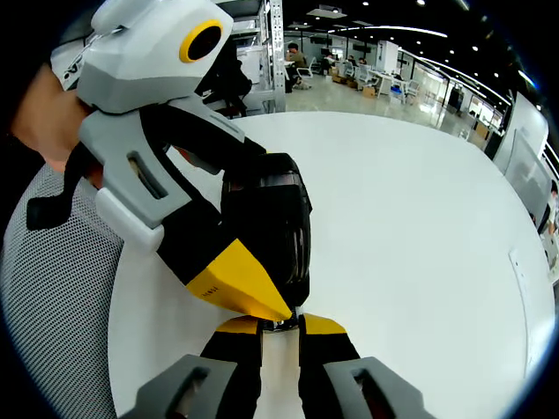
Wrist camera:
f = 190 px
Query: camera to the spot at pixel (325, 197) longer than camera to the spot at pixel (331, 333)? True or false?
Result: true
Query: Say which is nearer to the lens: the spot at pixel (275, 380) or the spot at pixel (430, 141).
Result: Should be the spot at pixel (275, 380).
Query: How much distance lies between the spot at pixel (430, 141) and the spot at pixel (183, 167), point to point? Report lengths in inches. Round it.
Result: 23in
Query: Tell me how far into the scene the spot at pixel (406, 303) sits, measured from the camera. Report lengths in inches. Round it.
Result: The depth is 5in.
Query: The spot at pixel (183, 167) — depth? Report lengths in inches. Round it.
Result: About 11in.
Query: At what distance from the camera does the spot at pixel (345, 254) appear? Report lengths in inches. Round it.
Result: I'd say 6in.
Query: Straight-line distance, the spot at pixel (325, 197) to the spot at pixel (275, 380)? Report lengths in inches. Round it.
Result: Looks like 7in.
